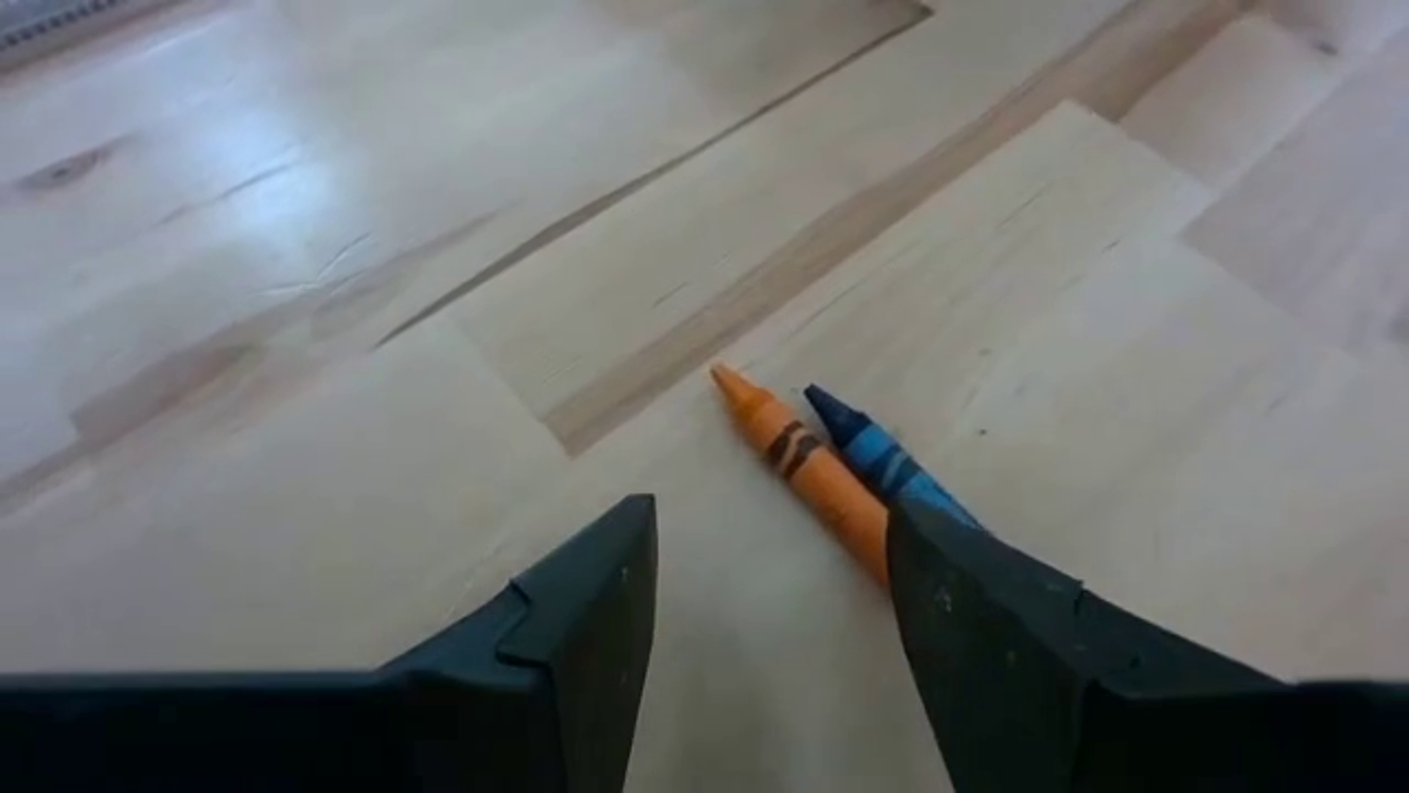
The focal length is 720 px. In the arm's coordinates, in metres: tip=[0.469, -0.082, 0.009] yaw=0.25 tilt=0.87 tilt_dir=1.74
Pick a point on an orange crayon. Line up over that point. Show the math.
Orange crayon: at (820, 476)
Going straight down, the gripper lands at: (763, 553)
Offset right in the image: about 0.009 m
Offset up in the image: about 0.012 m
Image right, in the arm's axes = (cos(yaw), sin(yaw)) = (cos(0.25), sin(0.25)) = (0.969, 0.247)
Image up, in the arm's axes = (-sin(yaw), cos(yaw)) = (-0.247, 0.969)
Move = offset right * image right + offset up * image up = 0.009 * (0.969, 0.247) + 0.012 * (-0.247, 0.969) = (0.006, 0.014) m
Goal = tip + move = (0.469, -0.082) + (0.006, 0.014) = (0.475, -0.068) m
Length of the move = sqrt(0.006^2 + 0.014^2) = 0.015 m
Lined up already (within 0.02 m)? 0.015 < 0.02, so yes
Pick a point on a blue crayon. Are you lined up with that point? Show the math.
Blue crayon: at (877, 459)
Going straight down, the gripper lands at: (763, 553)
Offset right in the image: about 0.019 m
Offset up in the image: about 0.016 m
Image right, in the arm's axes = (cos(yaw), sin(yaw)) = (cos(0.25), sin(0.25)) = (0.969, 0.247)
Image up, in the arm's axes = (-sin(yaw), cos(yaw)) = (-0.247, 0.969)
Move = offset right * image right + offset up * image up = 0.019 * (0.969, 0.247) + 0.016 * (-0.247, 0.969) = (0.014, 0.020) m
Goal = tip + move = (0.469, -0.082) + (0.014, 0.020) = (0.483, -0.062) m
Length of the move = sqrt(0.014^2 + 0.020^2) = 0.024 m
Lined up (within 0.02 m)? 0.024 >= 0.02, so no
